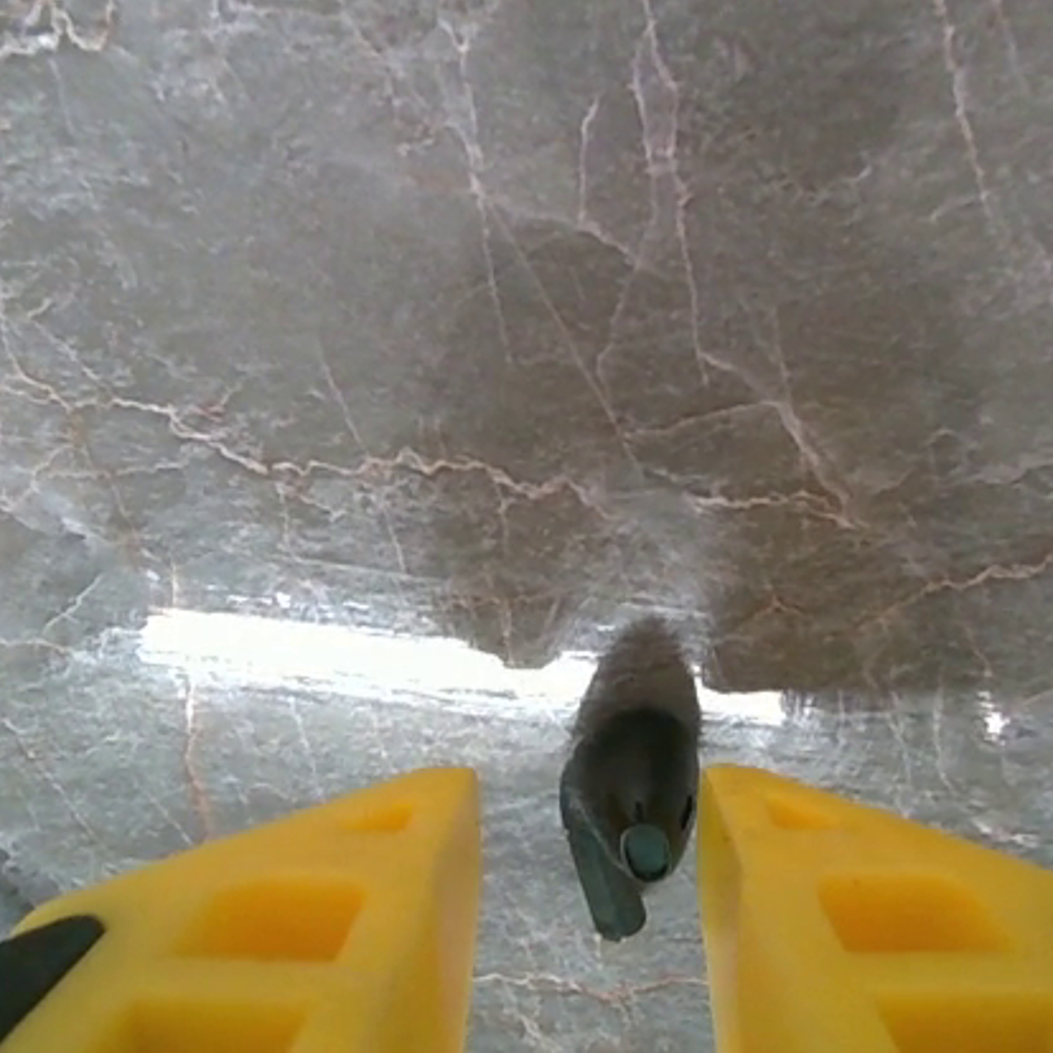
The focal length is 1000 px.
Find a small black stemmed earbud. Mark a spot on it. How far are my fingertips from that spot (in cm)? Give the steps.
Where the fingertips would meet: pixel (589, 808), depth ≈ 9.3 cm
Small black stemmed earbud: pixel (634, 797), depth ≈ 9.4 cm
Ahead = object depth − fingertip depth = 9.4 − 9.3 = 0.1 cm
Right of the fingertips ≈ 0.4 cm
Down from the fingertips ≈ -0.1 cm
Total distance = √(ahead² + right² + down²) = √(0.1² + 0.4² + (-0.1)²) = 0.4 cm
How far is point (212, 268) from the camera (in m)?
0.093
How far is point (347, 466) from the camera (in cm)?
9.9
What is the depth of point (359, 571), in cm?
10.4
